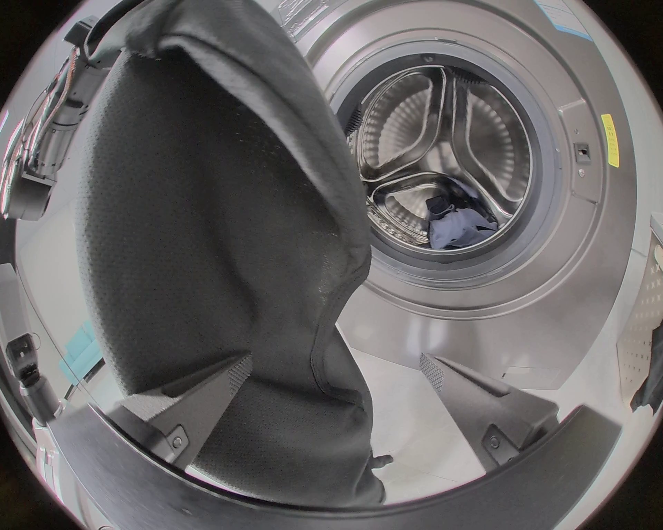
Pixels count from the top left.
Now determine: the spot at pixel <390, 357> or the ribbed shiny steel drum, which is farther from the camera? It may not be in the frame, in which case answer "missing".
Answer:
Farther: the spot at pixel <390, 357>
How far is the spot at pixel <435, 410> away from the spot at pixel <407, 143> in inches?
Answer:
Roughly 26.0 inches in a straight line.
